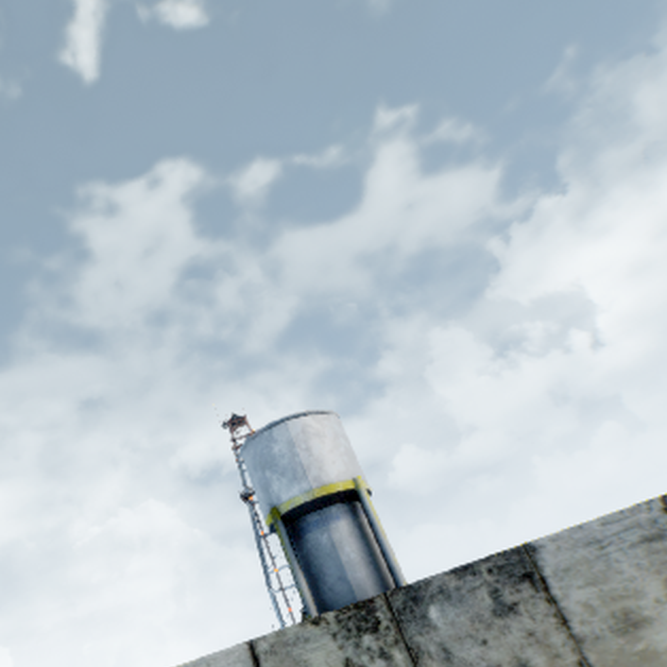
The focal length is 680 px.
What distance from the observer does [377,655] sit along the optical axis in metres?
5.63

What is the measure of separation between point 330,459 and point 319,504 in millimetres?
1671

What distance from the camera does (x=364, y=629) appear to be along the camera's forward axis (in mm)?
5726

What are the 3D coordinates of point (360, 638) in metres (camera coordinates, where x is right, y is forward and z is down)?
(0.17, 5.69, 2.59)

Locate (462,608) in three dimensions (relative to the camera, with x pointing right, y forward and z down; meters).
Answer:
(1.00, 5.81, 2.32)

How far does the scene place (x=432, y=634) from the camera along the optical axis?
5.71 metres

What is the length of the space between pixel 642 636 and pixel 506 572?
1.04 metres

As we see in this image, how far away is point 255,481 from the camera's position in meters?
25.2

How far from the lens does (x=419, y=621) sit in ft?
18.9

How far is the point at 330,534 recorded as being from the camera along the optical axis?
2357 centimetres

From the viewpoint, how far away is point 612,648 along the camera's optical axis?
5.67m

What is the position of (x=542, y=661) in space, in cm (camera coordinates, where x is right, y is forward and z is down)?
(158, 562, 263)

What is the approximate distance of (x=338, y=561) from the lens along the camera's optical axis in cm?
2313

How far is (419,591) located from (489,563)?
63 cm

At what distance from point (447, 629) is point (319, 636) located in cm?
104

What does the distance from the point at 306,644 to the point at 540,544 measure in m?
2.14

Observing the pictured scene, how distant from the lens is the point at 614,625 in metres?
5.76

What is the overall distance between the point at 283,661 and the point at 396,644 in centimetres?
95
